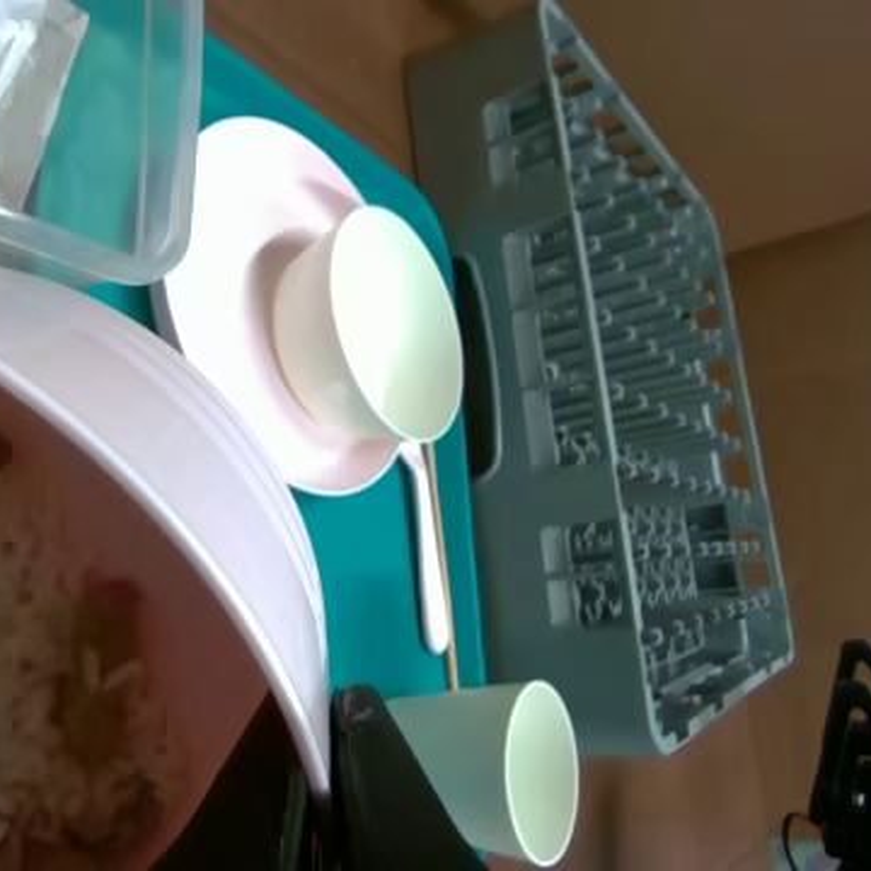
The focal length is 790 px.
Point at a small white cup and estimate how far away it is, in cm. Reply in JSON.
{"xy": [366, 337], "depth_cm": 37.0}
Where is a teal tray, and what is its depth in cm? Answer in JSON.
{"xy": [361, 533], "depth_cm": 41.7}
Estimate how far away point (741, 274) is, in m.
1.110
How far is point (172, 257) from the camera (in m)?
0.204
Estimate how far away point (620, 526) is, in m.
0.451
